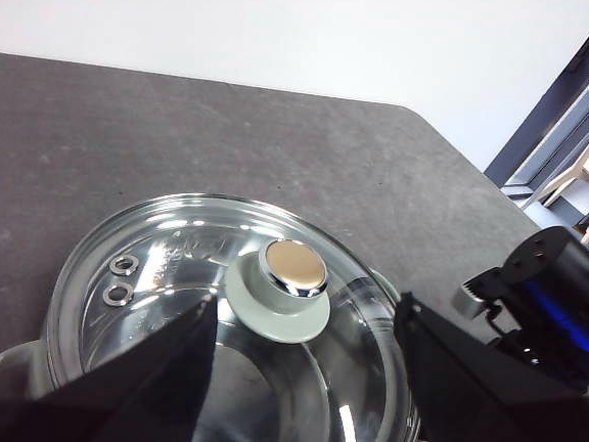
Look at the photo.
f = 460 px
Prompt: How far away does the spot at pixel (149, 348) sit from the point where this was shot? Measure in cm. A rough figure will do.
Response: 10 cm

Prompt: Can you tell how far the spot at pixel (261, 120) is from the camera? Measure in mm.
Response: 798 mm

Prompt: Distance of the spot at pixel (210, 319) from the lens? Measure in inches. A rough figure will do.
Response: 5 in

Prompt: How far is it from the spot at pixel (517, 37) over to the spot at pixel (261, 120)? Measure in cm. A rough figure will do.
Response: 76 cm

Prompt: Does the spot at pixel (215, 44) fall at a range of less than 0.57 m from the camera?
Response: no

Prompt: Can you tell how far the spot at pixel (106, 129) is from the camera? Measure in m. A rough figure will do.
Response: 0.61 m

